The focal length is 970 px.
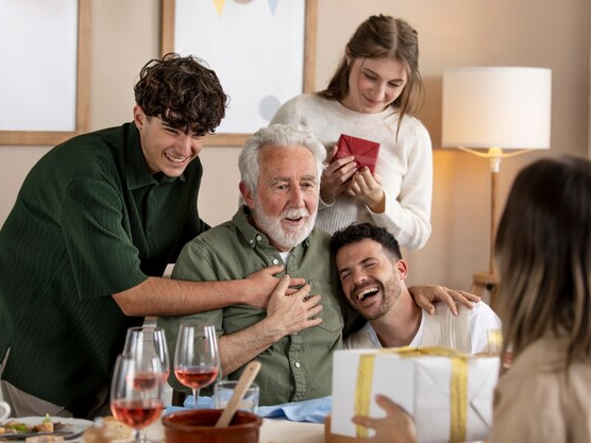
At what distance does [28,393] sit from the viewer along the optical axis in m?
2.66

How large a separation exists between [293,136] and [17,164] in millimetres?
1654

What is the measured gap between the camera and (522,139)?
15.2ft

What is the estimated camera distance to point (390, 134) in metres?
3.22

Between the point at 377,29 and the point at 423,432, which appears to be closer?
the point at 423,432

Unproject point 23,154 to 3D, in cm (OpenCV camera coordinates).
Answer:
(-110, -27, 393)

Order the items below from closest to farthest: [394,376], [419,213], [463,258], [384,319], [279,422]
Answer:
[394,376]
[279,422]
[384,319]
[419,213]
[463,258]

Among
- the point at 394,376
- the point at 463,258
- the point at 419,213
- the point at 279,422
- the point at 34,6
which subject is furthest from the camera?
the point at 463,258

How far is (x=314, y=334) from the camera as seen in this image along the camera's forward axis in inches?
103

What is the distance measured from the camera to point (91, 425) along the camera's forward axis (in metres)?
1.99

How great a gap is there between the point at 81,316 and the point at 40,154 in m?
1.51

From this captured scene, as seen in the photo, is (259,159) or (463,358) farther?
(259,159)

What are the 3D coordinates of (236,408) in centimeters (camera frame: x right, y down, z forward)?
(-10, 32, 167)

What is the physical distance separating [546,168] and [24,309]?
5.48 feet

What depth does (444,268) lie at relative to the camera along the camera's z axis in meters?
5.03

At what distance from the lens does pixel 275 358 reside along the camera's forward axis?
8.45 feet

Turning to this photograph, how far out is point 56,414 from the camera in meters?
2.70

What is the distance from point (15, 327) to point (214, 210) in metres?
1.82

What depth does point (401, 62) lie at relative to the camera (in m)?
3.02

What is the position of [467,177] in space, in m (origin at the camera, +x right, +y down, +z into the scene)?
(0.89, -0.23, 5.05)

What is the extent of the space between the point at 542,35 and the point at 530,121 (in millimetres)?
769

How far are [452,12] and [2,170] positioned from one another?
2379 mm

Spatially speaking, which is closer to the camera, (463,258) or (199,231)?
(199,231)
